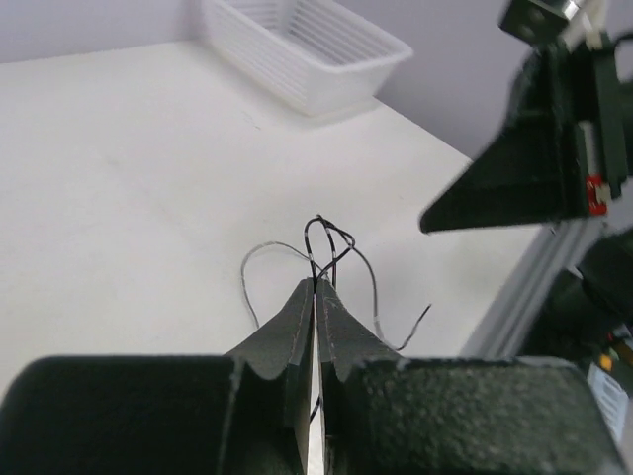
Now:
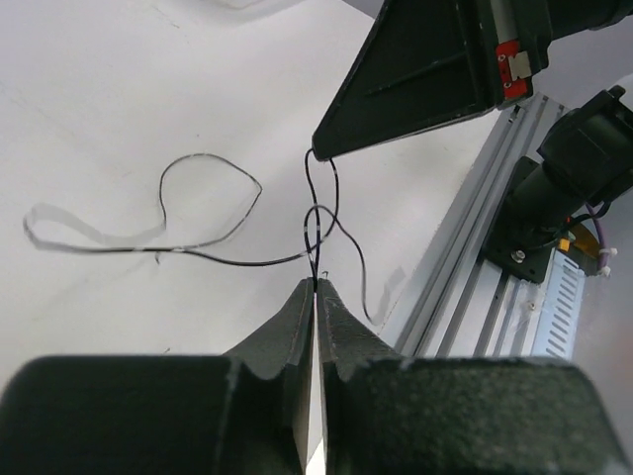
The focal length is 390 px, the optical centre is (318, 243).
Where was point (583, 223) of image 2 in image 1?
[626, 343]
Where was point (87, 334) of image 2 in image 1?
hidden
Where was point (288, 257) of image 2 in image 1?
hidden
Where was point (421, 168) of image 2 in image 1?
[463, 270]
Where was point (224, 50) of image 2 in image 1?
[296, 150]
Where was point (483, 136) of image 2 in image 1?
[524, 245]
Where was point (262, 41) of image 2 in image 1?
[329, 144]
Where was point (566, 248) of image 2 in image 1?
[608, 367]
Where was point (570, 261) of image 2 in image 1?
[612, 381]
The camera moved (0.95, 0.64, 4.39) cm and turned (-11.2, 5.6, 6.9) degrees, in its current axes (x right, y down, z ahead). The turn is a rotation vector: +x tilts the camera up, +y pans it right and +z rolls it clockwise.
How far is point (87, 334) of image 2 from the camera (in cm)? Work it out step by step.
In image 1: hidden, so can't triangulate
Depth ≈ 26.8 cm
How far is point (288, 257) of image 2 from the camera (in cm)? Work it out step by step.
In image 1: hidden, so can't triangulate
Depth ≈ 34.5 cm
